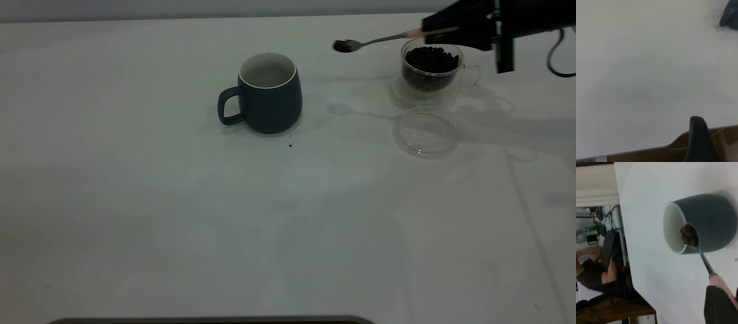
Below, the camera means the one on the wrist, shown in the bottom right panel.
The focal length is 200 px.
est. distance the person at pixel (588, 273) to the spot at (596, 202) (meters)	1.07
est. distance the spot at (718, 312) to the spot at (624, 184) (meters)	0.75
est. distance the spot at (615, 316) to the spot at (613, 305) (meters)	0.11
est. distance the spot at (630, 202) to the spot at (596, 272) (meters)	1.25
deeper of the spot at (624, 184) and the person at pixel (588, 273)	person at pixel (588, 273)
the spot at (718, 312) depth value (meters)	0.09
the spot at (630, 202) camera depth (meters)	0.77
